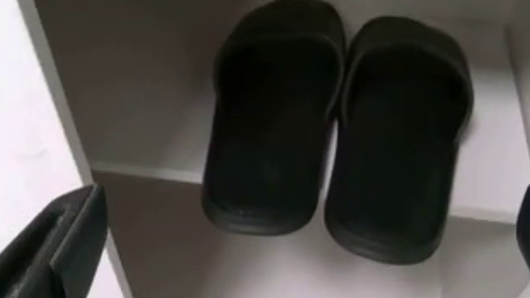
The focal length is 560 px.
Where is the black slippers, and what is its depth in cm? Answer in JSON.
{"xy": [392, 130], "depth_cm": 33.7}
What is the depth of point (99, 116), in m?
0.375
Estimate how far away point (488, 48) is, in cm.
42.7
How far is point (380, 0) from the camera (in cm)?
44.9
